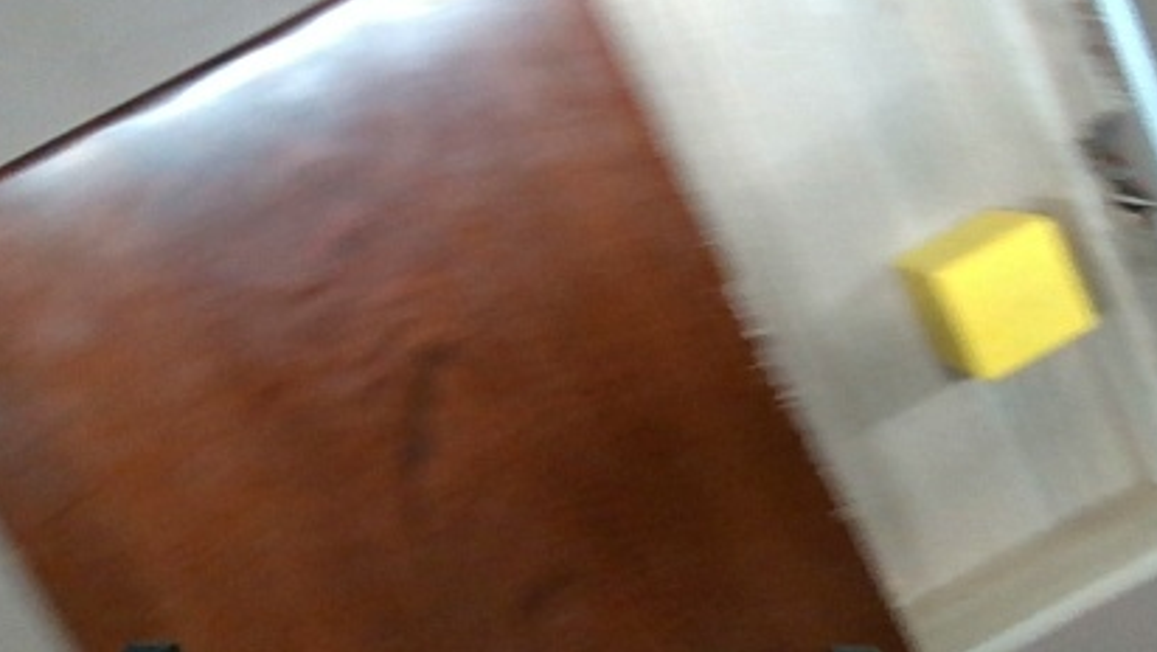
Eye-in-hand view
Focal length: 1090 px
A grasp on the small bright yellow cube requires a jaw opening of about six centimetres.
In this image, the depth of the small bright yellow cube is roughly forty-two centimetres.
